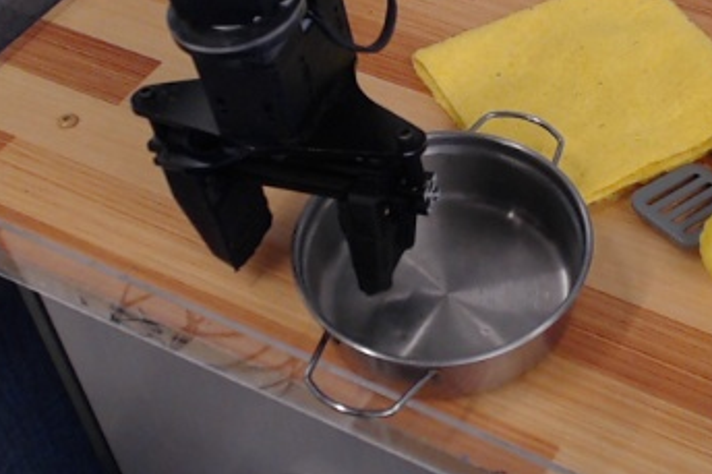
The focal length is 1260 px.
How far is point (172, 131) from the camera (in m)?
0.410
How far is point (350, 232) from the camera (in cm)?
39.6
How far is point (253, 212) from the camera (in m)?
0.443
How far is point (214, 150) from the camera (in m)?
0.412
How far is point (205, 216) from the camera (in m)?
0.419
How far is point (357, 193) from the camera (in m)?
0.385
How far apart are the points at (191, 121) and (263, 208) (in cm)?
6.3
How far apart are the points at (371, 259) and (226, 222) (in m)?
0.058
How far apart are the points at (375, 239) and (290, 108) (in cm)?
5.0
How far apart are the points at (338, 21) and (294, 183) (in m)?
0.054
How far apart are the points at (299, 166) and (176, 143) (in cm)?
4.3
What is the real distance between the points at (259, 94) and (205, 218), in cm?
7.0
